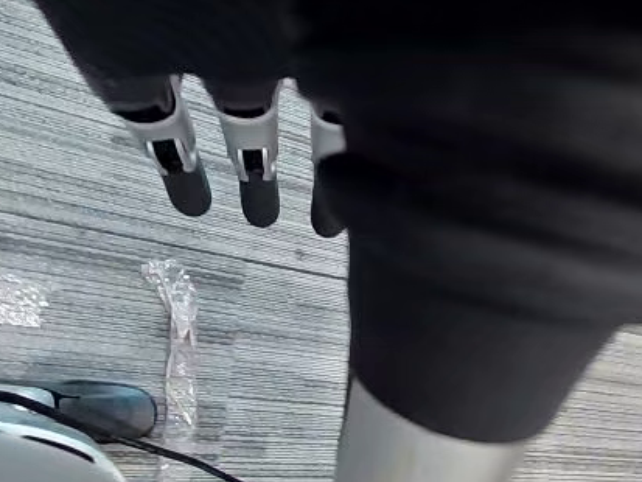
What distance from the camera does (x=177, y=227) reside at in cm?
58.4

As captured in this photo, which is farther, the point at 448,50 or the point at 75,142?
the point at 75,142

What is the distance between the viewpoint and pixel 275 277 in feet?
2.007

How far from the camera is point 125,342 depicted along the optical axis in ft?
1.779

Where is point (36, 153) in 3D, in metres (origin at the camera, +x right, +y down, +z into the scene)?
(-0.323, -0.097, 0.550)

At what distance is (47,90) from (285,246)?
0.325m

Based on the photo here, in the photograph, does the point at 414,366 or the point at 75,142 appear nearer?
the point at 414,366

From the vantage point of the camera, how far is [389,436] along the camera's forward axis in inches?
2.64

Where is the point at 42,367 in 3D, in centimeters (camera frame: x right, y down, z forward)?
(-31.2, 14.2, 51.1)

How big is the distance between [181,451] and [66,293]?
0.229 m

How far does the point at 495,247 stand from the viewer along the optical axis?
0.054 m

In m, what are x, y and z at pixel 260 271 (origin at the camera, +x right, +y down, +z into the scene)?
(-0.080, 0.041, 0.606)

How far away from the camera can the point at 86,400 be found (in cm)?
49.6

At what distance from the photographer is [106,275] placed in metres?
0.549

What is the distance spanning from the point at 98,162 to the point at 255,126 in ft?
1.585

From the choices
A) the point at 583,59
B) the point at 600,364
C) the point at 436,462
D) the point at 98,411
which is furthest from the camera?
the point at 600,364

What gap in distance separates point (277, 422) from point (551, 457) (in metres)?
0.470

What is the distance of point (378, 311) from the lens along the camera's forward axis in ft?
0.208

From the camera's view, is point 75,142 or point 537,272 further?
point 75,142

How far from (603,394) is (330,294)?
53.2 cm

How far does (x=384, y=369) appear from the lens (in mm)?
65

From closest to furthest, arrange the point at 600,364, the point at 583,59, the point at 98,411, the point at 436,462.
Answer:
1. the point at 583,59
2. the point at 436,462
3. the point at 98,411
4. the point at 600,364
